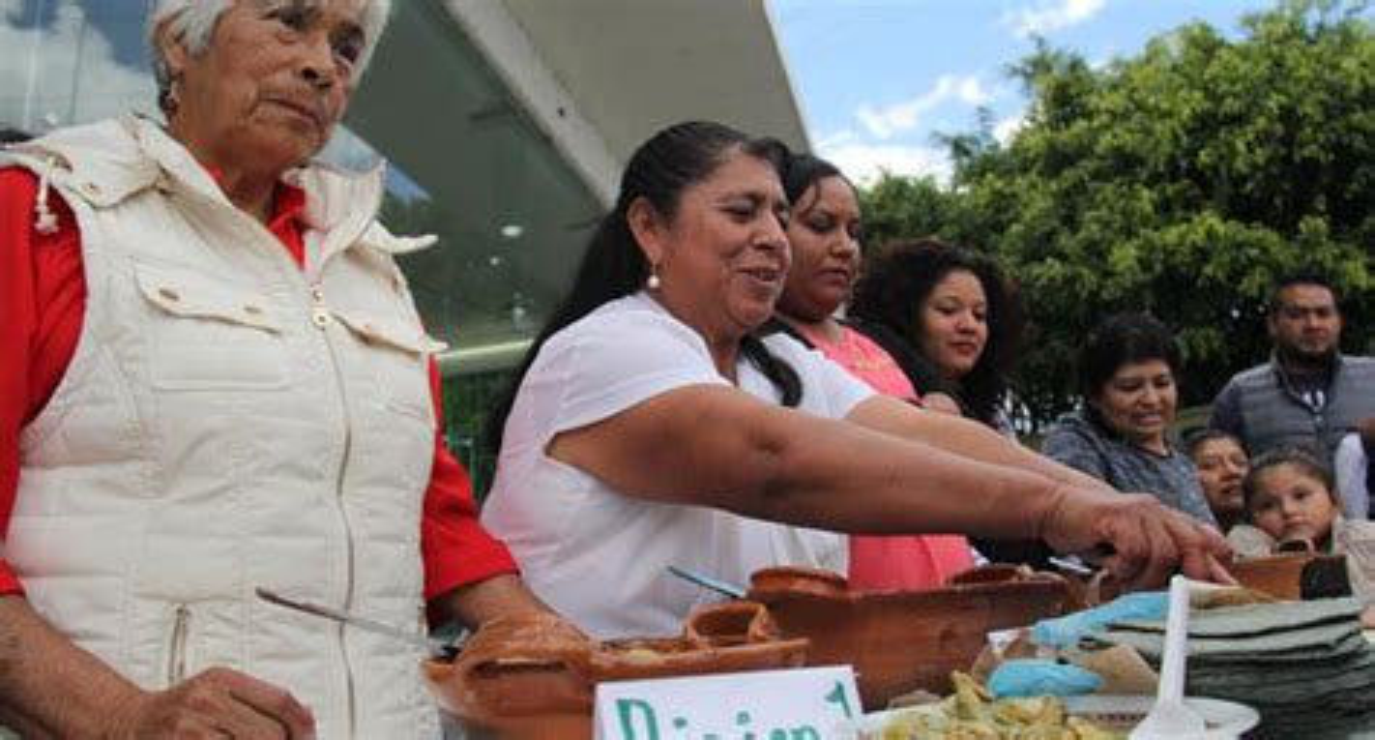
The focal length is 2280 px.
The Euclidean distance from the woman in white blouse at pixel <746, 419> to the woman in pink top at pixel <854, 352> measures 1.2 m.
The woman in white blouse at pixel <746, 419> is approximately 0.5 m in width.
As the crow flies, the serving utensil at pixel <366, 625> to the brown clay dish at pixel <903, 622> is 0.5 m.
